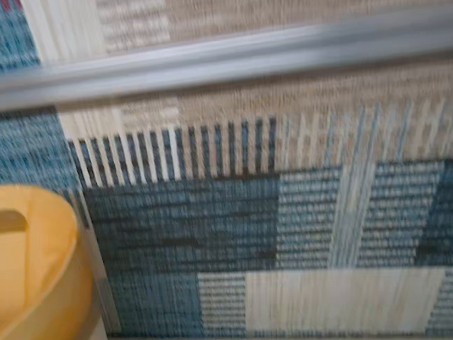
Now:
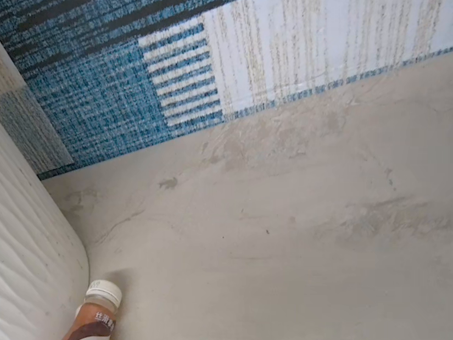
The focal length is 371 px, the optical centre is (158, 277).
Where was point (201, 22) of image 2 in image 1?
[243, 276]
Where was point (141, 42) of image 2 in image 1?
[199, 276]
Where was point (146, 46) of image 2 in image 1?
[202, 279]
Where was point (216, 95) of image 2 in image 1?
[243, 317]
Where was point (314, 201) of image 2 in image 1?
out of view
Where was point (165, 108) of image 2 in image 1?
[204, 315]
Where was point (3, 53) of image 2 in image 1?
[98, 257]
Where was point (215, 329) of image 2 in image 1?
out of view
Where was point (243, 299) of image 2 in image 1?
out of view
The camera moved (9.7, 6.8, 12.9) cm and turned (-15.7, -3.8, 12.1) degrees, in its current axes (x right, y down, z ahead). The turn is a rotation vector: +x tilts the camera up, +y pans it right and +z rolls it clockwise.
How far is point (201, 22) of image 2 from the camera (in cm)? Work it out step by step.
Match in image 1: (243, 276)
Lens distortion: small, but non-square pixels can throw off triangulation
Depth ≈ 37.4 cm
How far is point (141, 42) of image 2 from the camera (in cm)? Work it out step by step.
Match in image 1: (199, 276)
Lens distortion: small, but non-square pixels can throw off triangulation
Depth ≈ 39.1 cm
